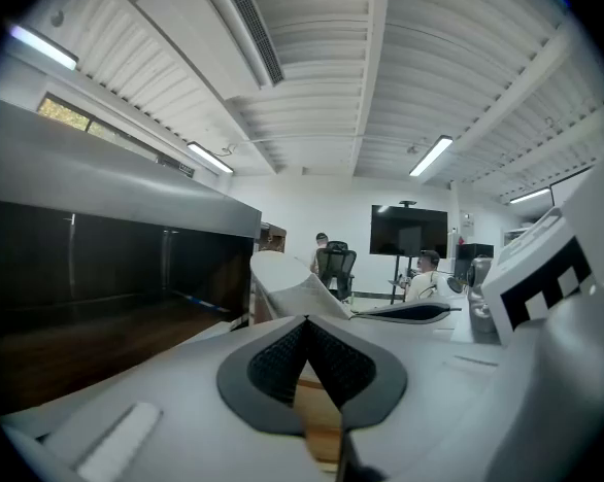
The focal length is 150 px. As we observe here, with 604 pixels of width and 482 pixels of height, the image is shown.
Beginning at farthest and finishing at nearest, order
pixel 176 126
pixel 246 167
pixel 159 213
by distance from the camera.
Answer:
1. pixel 246 167
2. pixel 176 126
3. pixel 159 213

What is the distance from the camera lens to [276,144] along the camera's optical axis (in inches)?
105.95

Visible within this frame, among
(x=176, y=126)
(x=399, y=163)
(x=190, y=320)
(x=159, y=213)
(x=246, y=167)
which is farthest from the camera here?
(x=246, y=167)

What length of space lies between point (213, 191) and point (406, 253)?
93.69 inches

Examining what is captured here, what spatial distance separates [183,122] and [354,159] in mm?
3117

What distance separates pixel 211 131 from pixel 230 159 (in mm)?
941

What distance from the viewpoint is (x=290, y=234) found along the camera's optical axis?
3456mm

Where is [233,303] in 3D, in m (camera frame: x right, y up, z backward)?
(-0.206, -0.188, -0.427)

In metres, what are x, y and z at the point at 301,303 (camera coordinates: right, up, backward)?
(-0.001, -0.079, -0.189)

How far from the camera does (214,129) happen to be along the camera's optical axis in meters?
2.171

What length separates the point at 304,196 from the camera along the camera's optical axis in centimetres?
348.5

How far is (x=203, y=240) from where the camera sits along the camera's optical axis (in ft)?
1.578

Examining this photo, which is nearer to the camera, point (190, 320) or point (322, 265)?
point (190, 320)

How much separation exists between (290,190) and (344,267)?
2377 millimetres

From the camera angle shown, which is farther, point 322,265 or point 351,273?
point 351,273

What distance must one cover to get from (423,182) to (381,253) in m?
2.475

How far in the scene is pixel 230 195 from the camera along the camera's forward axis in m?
3.802

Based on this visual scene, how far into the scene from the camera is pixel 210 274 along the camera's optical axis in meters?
0.460

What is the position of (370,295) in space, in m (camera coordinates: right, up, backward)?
(1.446, -1.145, -3.020)

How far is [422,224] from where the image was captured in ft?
6.292

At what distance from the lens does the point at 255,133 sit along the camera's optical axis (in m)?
2.350

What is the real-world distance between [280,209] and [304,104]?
222.3 centimetres

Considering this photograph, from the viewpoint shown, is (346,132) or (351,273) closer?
(346,132)
